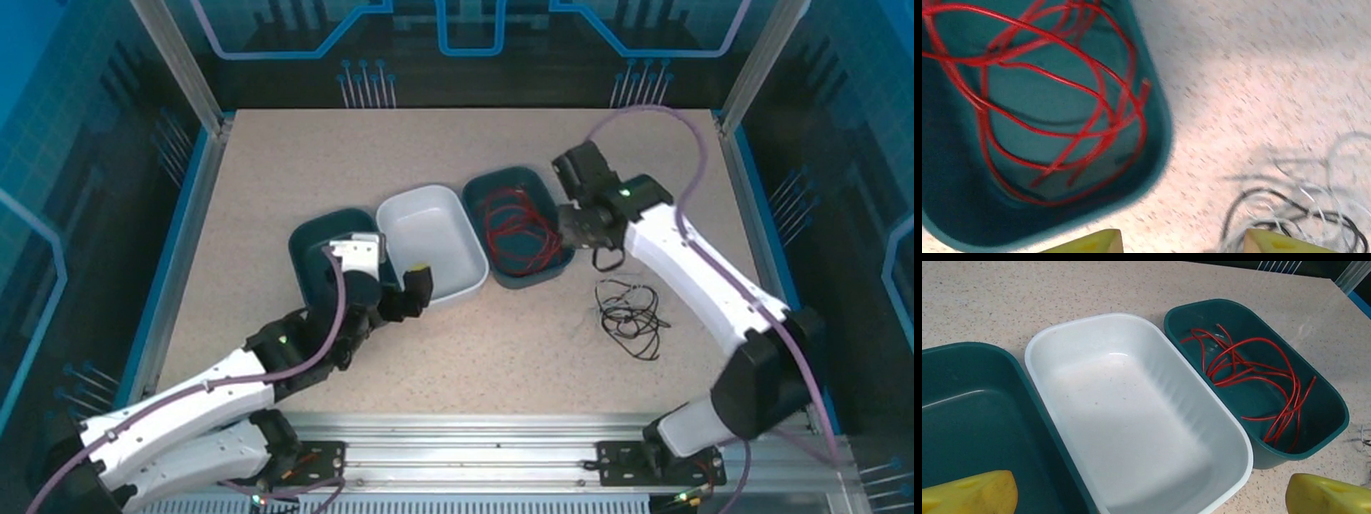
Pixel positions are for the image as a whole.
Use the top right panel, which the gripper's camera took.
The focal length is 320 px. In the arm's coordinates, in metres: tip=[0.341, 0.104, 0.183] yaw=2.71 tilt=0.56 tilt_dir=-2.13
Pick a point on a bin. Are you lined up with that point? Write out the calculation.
Bin: at (948, 188)
Spot straight below the gripper: (1166, 188)
Error right in the image ≈ -0.147 m
Error up in the image ≈ 0.006 m
Image right, in the arm's axes = (cos(yaw), sin(yaw)) = (cos(2.71), sin(2.71)) = (-0.908, 0.418)
Image up, in the arm's axes = (-sin(yaw), cos(yaw)) = (-0.418, -0.908)
Move = error right * image right + error up * image up = -0.147 * (-0.908, 0.418) + 0.006 * (-0.418, -0.908) = (0.131, -0.067) m
Target = tip + move = (0.341, 0.104) + (0.131, -0.067) = (0.472, 0.037) m
Distance to move = sqrt(0.131^2 + (-0.067)^2) = 0.147 m
Lined up (within 0.02 m)? 0.147 >= 0.02, so no
